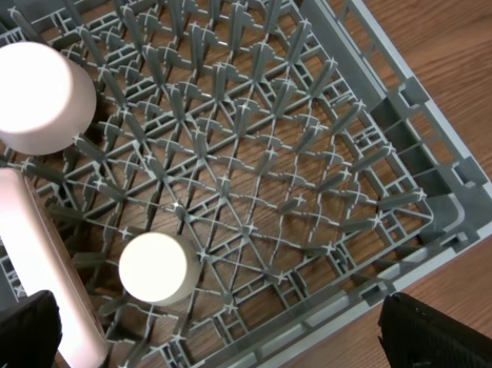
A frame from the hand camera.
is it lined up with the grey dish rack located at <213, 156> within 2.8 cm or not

no

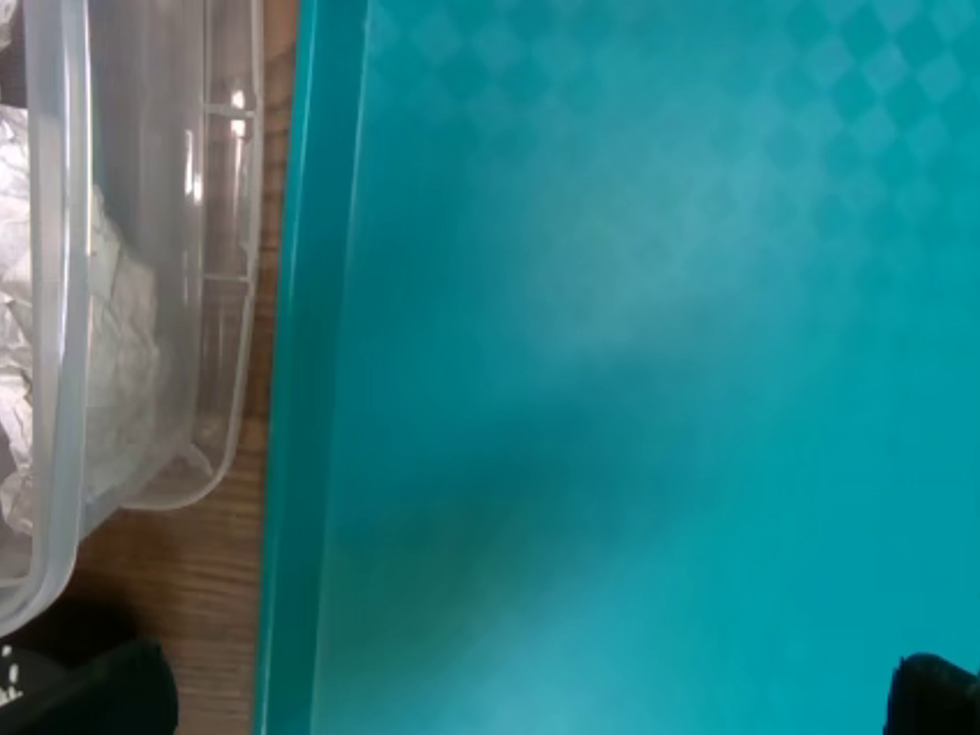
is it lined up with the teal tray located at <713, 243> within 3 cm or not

no

